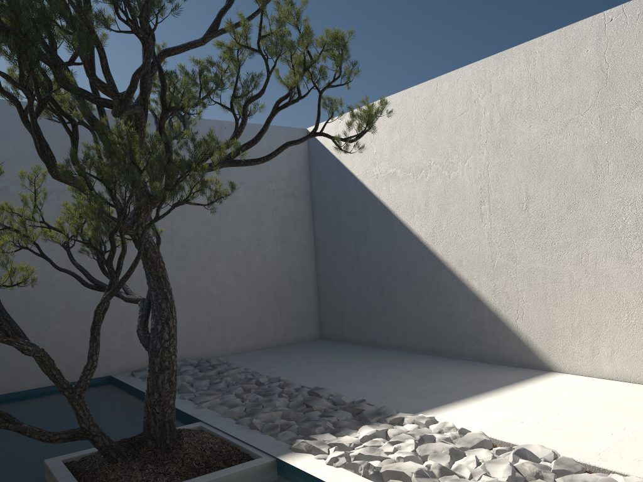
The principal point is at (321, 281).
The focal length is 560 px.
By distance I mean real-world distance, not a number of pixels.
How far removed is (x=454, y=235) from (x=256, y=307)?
2.63 m

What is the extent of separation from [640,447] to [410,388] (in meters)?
1.79

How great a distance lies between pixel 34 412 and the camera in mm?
4645

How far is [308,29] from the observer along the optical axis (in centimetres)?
256

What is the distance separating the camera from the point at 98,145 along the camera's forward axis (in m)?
2.54

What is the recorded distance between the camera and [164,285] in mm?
3137

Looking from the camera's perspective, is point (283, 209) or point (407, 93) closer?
point (407, 93)

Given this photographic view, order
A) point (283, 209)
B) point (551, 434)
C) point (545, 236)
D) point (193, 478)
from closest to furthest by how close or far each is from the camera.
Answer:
point (193, 478) → point (551, 434) → point (545, 236) → point (283, 209)

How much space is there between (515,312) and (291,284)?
9.94 ft

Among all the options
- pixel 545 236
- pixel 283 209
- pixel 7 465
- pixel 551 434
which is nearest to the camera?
pixel 551 434

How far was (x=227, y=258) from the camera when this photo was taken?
655cm

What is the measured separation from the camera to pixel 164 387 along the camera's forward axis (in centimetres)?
300

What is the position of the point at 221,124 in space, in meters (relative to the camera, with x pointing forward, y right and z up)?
(6.51, -1.17, 1.84)

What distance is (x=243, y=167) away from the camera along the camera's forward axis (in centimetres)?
668

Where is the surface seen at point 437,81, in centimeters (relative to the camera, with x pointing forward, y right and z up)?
(540, 113, 194)

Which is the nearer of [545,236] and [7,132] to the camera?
[545,236]

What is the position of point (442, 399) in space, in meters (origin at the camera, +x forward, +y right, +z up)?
(4.03, 0.88, -0.86)

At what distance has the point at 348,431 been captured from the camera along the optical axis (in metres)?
3.40

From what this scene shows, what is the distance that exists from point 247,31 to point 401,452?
219cm

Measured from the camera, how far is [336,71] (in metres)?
2.71

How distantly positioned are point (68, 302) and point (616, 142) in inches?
200

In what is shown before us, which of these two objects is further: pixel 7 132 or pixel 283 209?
pixel 283 209

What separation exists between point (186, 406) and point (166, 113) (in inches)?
96.5
